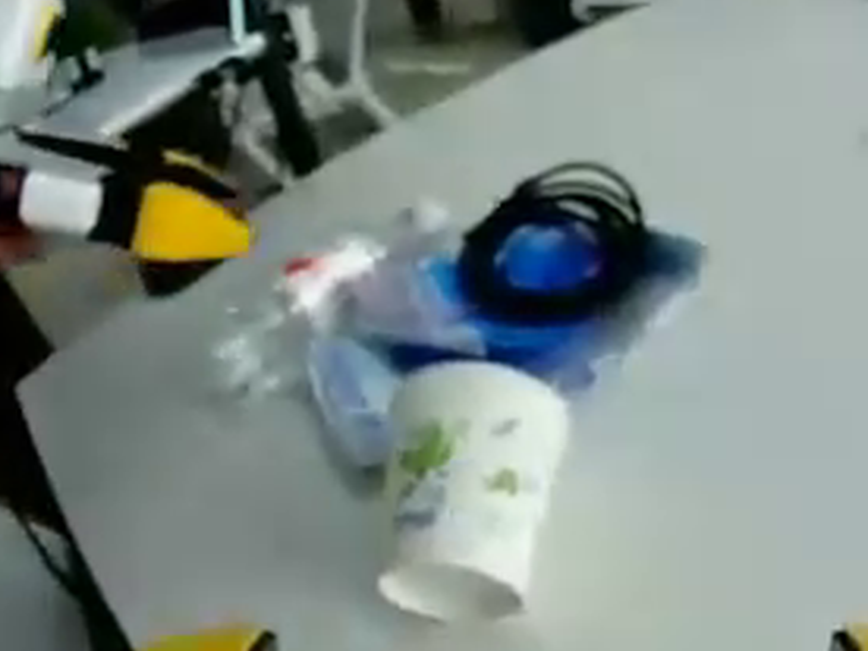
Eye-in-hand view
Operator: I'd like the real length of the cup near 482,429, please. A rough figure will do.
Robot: 10 cm.
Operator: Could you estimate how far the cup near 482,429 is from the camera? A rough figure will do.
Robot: 24 cm.
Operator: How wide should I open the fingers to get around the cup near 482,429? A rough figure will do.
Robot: 6 cm.
